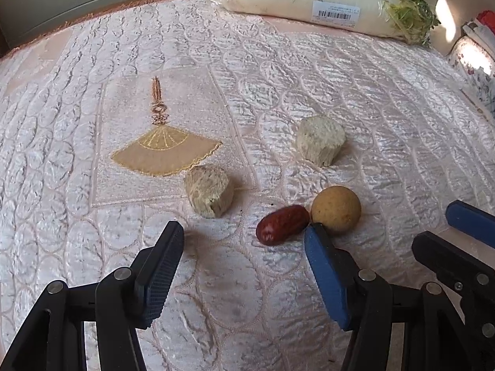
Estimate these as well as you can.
Along its longest axis, the dark red wrinkled date measures three centimetres.
The dark red wrinkled date is at a depth of twelve centimetres.
